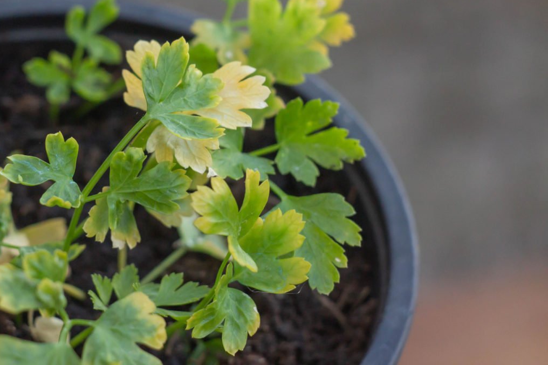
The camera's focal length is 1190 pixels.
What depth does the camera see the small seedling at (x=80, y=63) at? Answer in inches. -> 12.2 inches
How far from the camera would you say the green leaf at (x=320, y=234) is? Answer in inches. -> 9.7 inches
